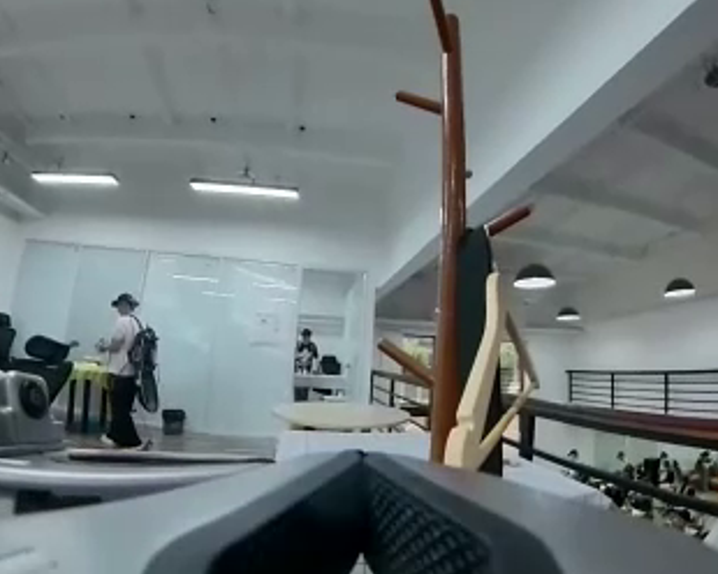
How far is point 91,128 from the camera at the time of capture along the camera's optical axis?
12.103ft

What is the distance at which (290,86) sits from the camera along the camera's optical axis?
10.426 feet

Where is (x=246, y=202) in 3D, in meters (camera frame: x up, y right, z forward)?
(1.206, -1.606, 4.780)

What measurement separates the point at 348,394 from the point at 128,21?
16.213ft

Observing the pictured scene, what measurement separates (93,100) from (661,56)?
5.033m

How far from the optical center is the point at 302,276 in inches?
194.32

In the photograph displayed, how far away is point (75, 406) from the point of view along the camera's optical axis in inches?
141.55

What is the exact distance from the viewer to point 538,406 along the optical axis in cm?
137.5

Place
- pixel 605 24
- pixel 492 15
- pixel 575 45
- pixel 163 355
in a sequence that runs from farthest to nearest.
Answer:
pixel 163 355 > pixel 492 15 > pixel 575 45 > pixel 605 24

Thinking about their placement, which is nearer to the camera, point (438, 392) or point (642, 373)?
point (438, 392)

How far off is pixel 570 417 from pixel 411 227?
276.1 cm

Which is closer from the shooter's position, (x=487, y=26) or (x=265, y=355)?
(x=487, y=26)

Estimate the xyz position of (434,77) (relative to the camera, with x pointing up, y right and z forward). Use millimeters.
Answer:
(1953, 694, 2912)

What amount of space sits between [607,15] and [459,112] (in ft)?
4.140

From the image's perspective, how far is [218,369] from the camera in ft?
14.427

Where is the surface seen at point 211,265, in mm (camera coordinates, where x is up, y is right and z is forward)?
(303, -2038, 4623)

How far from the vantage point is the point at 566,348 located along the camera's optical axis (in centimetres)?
645.3

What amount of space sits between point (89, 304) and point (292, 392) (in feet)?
10.417

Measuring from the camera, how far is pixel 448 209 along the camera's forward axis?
1.388 ft

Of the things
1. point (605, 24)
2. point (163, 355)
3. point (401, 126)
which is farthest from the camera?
point (163, 355)

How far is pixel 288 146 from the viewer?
396.7 centimetres

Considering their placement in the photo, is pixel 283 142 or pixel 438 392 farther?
pixel 283 142

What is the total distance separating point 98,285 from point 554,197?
6321 millimetres
